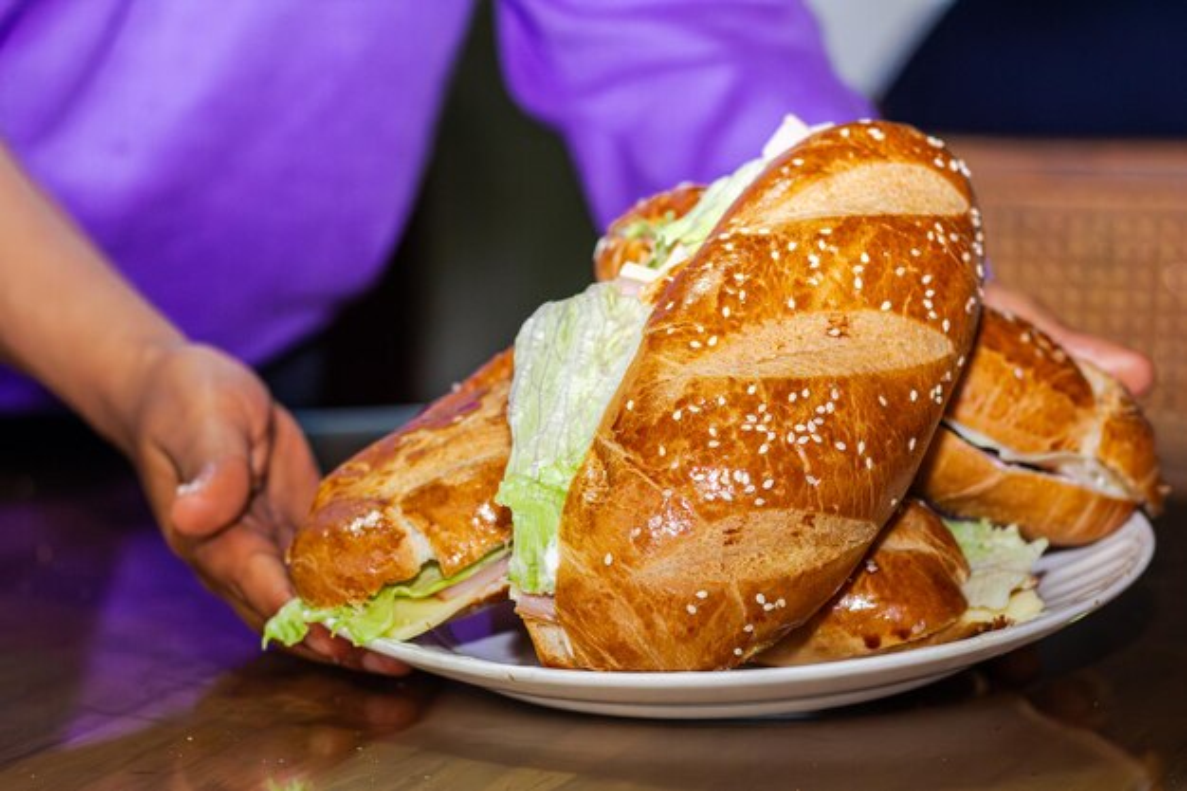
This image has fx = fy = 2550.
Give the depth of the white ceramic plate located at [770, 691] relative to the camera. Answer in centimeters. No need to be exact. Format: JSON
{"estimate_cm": 84}
